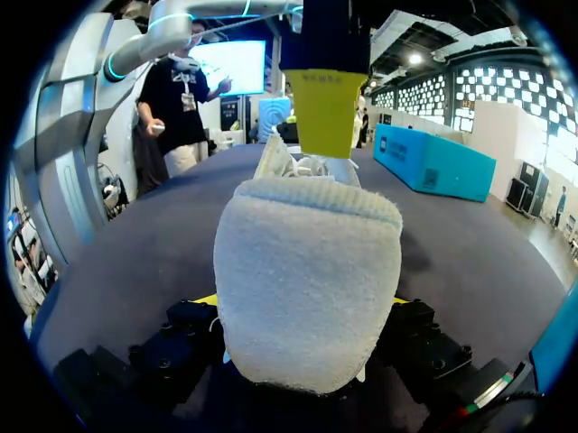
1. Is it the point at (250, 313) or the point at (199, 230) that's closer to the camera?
point at (250, 313)
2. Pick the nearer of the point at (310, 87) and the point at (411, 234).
point at (310, 87)
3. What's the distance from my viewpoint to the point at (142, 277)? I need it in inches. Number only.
5.8
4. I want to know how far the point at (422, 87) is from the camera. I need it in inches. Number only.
177.4
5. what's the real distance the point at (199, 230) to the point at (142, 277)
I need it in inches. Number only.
4.1
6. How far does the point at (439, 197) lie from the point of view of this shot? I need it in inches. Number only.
14.5
